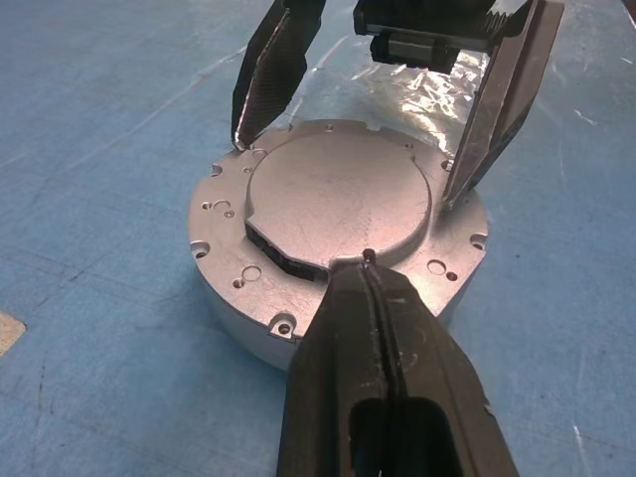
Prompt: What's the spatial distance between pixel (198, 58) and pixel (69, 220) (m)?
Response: 0.161 m

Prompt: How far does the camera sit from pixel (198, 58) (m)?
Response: 0.271 m

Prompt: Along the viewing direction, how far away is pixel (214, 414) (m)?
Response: 0.118 m

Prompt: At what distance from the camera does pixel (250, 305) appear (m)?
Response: 0.103 m

